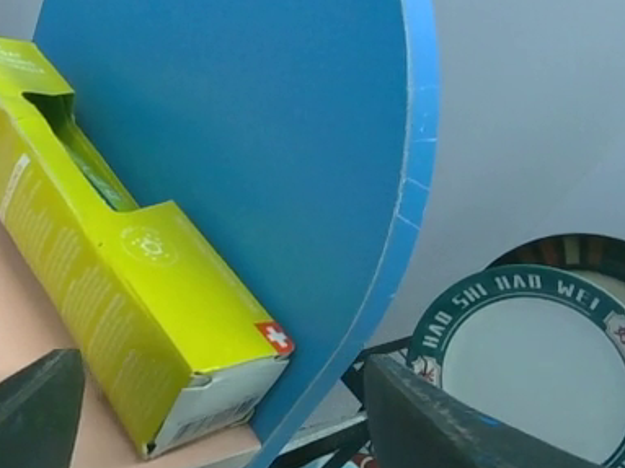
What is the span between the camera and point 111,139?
0.221 m

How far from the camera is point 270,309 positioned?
0.173 metres

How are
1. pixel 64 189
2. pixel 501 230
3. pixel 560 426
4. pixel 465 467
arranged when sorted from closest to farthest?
1. pixel 465 467
2. pixel 64 189
3. pixel 560 426
4. pixel 501 230

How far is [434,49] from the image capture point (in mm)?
150

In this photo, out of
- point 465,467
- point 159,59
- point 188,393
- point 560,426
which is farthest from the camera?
point 560,426

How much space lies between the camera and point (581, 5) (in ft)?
1.804

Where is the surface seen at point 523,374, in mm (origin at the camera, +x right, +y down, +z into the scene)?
(170, 116, 540)

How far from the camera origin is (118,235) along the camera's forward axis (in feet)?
0.531

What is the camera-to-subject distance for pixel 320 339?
6.41 inches

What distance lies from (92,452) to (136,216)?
6.5cm

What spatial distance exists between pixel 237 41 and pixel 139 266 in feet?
0.229

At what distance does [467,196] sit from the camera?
632 millimetres

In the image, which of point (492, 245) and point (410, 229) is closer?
point (410, 229)

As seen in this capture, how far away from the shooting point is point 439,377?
1.862ft

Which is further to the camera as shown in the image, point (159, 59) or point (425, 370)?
point (425, 370)

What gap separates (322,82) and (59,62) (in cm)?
13.3

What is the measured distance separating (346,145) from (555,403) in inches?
17.24

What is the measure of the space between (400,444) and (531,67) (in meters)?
0.500

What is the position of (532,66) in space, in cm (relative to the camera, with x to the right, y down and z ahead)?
(17.7, -13.6, 56.2)

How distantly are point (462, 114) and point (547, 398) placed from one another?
0.780 feet

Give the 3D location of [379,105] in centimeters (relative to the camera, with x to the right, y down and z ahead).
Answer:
(1.5, -2.9, 15.2)

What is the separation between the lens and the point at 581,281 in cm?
49.6

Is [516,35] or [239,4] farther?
[516,35]
